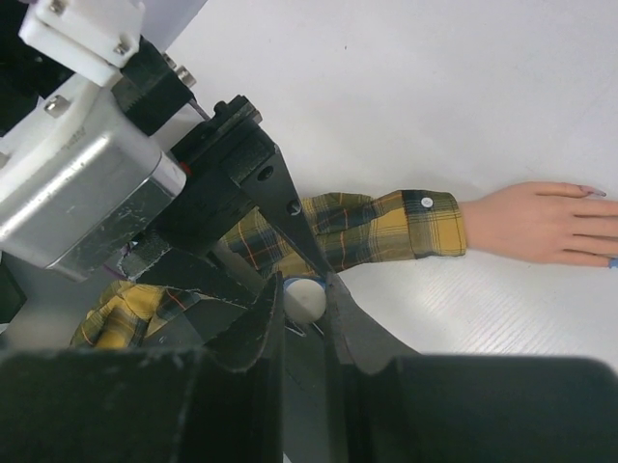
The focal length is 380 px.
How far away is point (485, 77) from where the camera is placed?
454mm

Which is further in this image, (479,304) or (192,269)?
(479,304)

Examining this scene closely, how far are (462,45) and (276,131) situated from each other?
267 mm

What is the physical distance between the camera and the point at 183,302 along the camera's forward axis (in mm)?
515

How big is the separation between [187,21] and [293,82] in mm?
275

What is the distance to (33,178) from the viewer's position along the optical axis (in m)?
0.080

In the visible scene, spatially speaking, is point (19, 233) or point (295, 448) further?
point (295, 448)

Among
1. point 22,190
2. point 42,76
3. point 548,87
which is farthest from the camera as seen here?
point 548,87

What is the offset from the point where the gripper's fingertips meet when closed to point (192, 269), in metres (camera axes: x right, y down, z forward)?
(-0.048, -0.004, 0.009)

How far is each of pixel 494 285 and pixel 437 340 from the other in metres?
0.086

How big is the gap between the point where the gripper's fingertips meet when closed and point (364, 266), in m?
0.320

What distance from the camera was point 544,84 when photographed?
429mm

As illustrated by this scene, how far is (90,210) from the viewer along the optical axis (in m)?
0.086

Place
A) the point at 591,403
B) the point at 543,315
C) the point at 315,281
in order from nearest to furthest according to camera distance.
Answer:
the point at 591,403 < the point at 315,281 < the point at 543,315

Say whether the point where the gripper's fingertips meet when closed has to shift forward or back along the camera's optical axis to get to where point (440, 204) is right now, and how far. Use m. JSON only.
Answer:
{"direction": "forward", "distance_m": 0.251}

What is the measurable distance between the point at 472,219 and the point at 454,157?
9.5cm

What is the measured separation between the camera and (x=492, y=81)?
0.450 m

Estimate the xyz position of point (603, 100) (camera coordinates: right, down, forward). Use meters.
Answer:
(0.317, -0.147, 0.404)

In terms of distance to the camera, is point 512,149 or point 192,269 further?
point 512,149

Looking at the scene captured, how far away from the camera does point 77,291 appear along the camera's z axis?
617mm

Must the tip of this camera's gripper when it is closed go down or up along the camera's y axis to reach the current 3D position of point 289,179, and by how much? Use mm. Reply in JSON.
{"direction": "up", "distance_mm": 42}

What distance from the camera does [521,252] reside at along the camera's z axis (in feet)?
1.260

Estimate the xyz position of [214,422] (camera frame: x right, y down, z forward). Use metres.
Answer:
(-0.012, 0.023, 0.046)

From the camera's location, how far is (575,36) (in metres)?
0.426

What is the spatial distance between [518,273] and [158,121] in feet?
1.350

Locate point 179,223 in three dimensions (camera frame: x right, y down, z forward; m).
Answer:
(-0.054, -0.005, 0.154)

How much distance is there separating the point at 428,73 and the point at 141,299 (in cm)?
48.4
